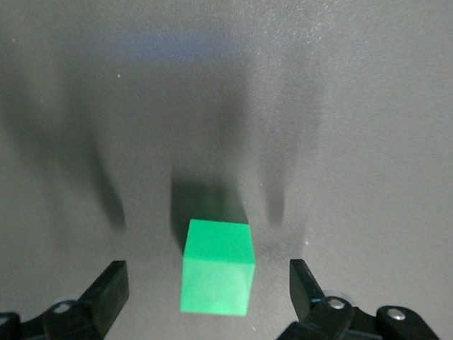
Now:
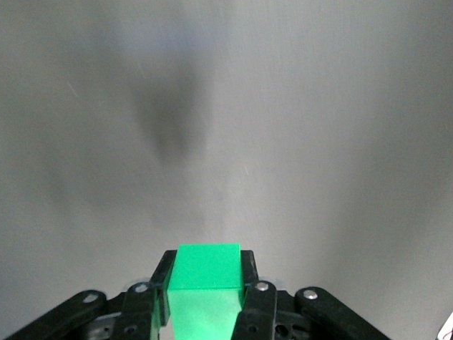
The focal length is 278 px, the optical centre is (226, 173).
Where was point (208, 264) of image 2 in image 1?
moved
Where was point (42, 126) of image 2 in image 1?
out of view
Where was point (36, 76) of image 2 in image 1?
[219, 319]
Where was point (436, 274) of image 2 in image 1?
out of view
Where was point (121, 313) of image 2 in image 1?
on the gripper
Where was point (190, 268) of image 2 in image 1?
moved
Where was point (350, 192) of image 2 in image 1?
out of view
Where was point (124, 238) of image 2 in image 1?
out of view
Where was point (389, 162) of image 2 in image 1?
out of view
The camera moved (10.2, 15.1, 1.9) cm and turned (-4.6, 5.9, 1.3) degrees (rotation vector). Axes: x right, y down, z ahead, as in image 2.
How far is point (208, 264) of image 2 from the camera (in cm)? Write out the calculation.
Match in image 1: it moved, so can't triangulate
Depth ~ 13.9 cm
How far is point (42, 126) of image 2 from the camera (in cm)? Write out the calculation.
Match in image 1: out of view, so can't triangulate
Depth ~ 19.5 cm
